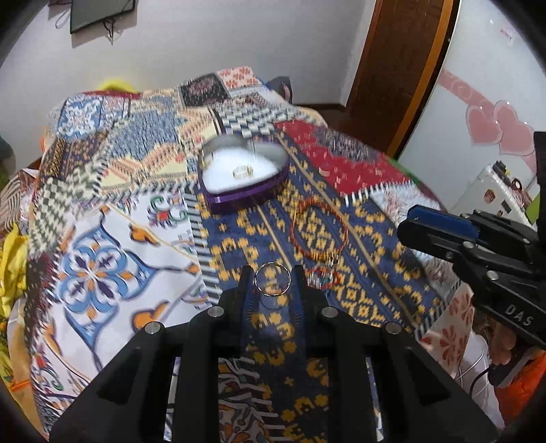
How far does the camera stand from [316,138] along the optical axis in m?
0.299

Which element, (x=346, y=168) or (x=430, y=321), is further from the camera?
(x=346, y=168)

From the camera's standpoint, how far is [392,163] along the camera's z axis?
30.7 cm

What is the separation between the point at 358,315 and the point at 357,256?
2.19 inches

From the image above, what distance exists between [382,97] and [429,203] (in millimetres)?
1811

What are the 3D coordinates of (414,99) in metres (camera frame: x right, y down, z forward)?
(0.738, -0.633, 0.784)

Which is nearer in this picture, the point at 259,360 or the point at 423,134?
the point at 259,360

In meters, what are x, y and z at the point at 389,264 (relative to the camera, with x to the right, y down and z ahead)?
(0.110, 0.043, 0.174)

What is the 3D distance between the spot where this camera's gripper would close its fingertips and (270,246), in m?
0.056

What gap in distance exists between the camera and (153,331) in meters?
0.063

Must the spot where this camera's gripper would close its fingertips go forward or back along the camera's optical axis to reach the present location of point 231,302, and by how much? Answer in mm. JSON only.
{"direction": "back", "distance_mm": 42}

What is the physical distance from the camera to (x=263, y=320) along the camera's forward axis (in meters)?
0.142

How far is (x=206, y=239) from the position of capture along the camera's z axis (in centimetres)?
18.4

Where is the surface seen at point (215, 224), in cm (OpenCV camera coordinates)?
(-5.6, 0.5, 19.7)

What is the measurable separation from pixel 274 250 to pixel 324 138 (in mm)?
208

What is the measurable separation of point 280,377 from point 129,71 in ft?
4.808

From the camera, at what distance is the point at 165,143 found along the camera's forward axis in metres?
0.243

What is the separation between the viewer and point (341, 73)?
1.621 metres

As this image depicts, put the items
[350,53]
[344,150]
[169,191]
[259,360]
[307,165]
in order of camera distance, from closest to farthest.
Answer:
[259,360], [169,191], [307,165], [344,150], [350,53]

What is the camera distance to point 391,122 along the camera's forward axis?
1.492 metres

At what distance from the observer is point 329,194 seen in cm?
22.6

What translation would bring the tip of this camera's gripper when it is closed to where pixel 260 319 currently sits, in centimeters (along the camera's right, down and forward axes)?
(-1.0, 3.9, 1.1)

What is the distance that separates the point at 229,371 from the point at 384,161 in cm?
34.0

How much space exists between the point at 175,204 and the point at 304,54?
1768 mm

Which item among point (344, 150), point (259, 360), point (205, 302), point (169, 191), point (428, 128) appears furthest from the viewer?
point (428, 128)

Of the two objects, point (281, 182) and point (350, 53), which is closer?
point (281, 182)

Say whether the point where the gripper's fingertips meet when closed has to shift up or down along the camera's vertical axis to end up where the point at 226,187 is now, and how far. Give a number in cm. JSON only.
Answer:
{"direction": "up", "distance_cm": 6.5}
